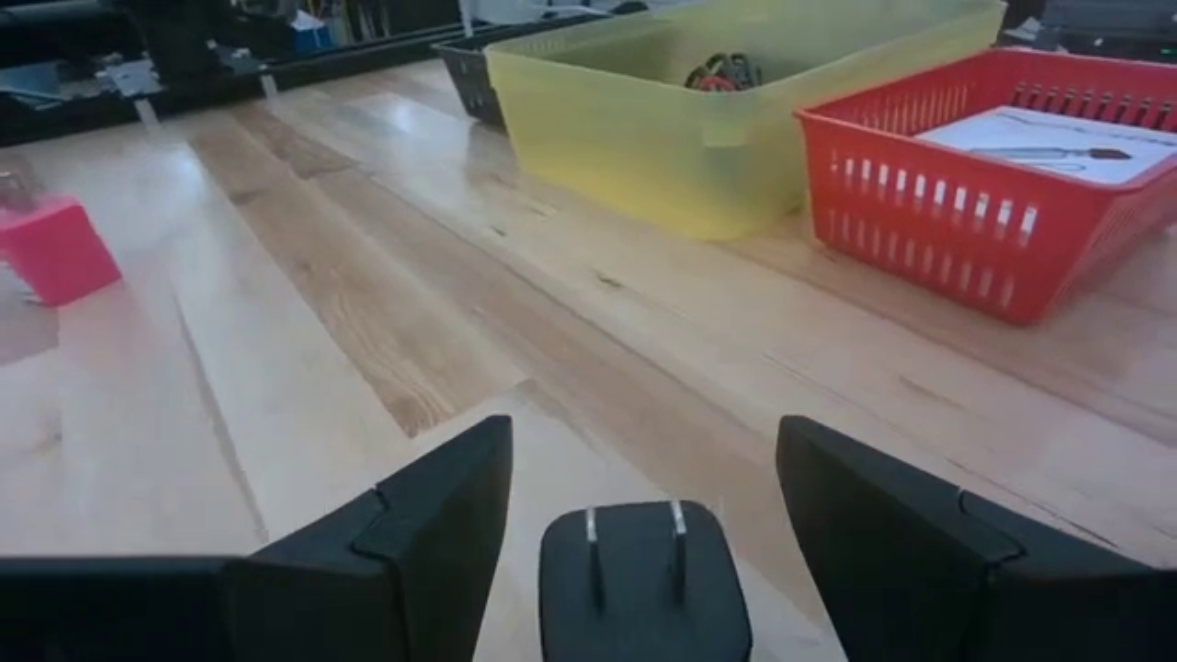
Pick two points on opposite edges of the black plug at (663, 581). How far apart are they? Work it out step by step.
True span ≈ 3.1 cm
Edge pixels: (539, 581), (740, 581)
Span in pixels = 740 - 539 = 201 px
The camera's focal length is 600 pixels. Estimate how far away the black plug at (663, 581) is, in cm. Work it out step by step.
Depth = focal length * true span / span in pixels = 600 * 3.1 / 201 = 9.3 cm
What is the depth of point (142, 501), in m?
0.170
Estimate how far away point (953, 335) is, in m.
0.205
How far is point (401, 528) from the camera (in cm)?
6.4
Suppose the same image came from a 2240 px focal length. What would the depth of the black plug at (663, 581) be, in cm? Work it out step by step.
Depth = focal length * true span / span in pixels = 2240 * 3.1 / 201 = 34.5 cm
